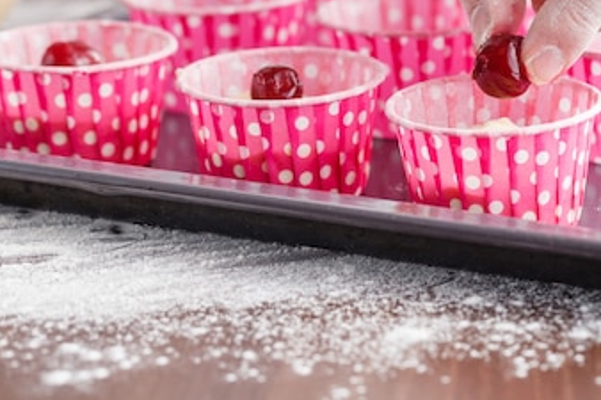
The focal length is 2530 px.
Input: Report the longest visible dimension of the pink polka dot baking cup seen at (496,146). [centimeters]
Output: 5.9cm or so.
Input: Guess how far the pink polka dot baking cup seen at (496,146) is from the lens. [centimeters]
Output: Approximately 76.2cm.
